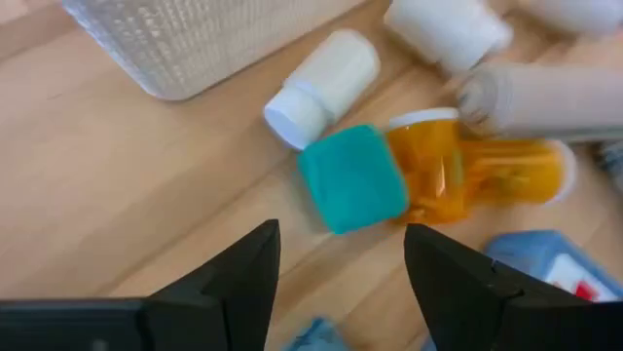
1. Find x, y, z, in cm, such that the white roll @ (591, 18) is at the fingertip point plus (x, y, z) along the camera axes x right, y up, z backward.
(21.3, 14.8, -14.2)
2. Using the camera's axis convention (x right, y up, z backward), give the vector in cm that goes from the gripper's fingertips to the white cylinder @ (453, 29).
(8.6, 12.3, -10.7)
